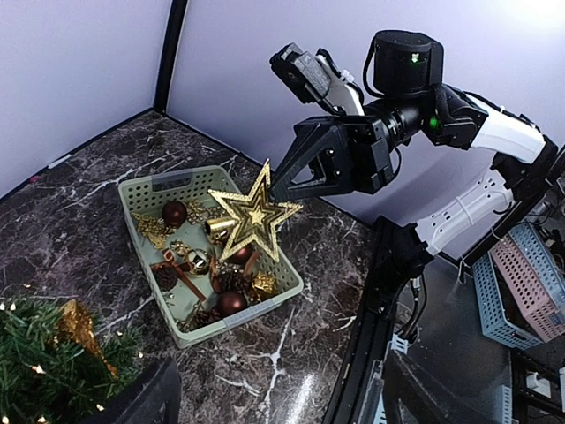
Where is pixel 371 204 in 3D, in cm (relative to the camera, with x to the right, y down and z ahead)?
(26.0, -2.4, 79.3)

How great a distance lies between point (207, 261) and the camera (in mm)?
480

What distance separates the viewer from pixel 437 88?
0.269 meters

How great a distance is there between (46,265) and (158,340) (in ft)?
0.761

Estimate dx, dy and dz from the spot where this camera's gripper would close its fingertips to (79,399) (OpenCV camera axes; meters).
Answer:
(-0.130, 0.067, 0.050)

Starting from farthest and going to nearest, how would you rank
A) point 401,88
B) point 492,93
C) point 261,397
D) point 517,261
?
point 517,261 → point 492,93 → point 261,397 → point 401,88

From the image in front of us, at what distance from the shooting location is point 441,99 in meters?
0.273

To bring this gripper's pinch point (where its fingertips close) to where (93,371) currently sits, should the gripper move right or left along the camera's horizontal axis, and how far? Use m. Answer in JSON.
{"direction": "left", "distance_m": 0.128}

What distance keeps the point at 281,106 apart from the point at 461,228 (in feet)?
1.654

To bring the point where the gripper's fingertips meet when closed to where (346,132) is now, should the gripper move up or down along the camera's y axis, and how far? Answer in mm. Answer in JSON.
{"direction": "up", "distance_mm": 127}

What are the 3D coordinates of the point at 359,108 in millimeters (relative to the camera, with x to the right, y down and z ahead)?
(77, -96, 259)

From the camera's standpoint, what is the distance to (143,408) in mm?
64

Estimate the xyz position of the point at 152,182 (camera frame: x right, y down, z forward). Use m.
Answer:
(-0.218, -0.055, 0.506)

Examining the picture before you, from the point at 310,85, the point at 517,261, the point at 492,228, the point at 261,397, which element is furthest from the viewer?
the point at 492,228

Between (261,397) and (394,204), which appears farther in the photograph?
(394,204)

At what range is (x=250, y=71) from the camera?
70.5 cm

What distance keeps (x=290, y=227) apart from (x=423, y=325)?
366mm

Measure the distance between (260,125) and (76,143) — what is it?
0.480 m

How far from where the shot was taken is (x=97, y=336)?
1.198 ft

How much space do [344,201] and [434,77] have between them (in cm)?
57.4

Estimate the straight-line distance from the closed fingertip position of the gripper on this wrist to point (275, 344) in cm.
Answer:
39.8

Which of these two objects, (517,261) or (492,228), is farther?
(492,228)

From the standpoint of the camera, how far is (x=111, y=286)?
427 mm

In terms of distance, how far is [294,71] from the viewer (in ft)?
0.782

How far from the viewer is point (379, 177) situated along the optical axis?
0.260 metres

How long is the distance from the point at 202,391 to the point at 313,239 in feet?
1.275
